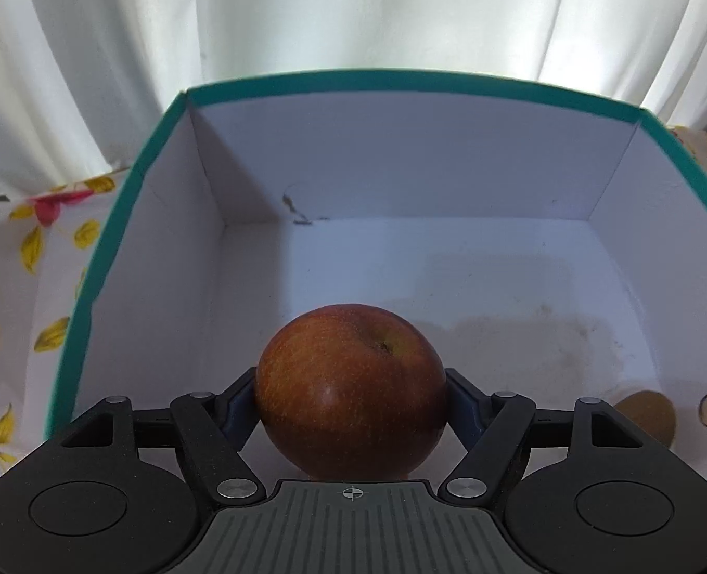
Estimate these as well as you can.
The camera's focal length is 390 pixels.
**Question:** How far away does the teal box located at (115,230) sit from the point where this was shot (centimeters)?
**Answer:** 12.2 centimeters

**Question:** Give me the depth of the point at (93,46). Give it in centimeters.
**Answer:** 19.0 centimeters

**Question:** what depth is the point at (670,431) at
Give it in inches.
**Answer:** 5.6 inches

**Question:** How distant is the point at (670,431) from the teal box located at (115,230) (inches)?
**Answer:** 10.8 inches

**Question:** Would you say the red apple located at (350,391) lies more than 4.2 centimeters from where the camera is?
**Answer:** yes

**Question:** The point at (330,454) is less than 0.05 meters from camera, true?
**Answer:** no

